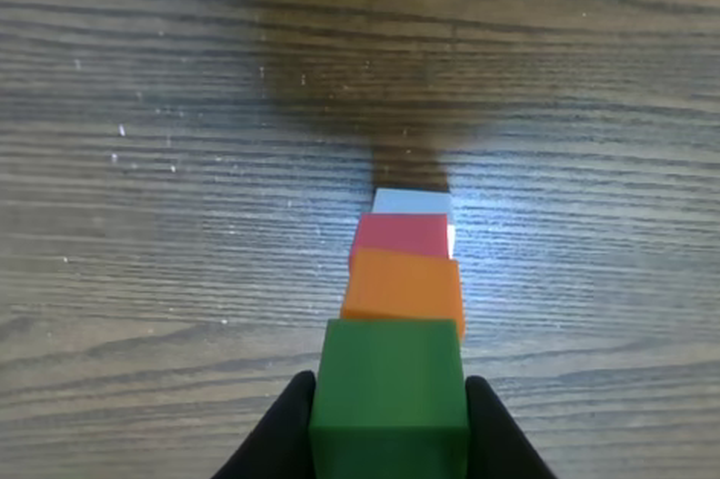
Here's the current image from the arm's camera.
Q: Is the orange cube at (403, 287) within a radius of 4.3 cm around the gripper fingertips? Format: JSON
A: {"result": true}
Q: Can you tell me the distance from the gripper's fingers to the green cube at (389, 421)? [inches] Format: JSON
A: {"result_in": 0.8}
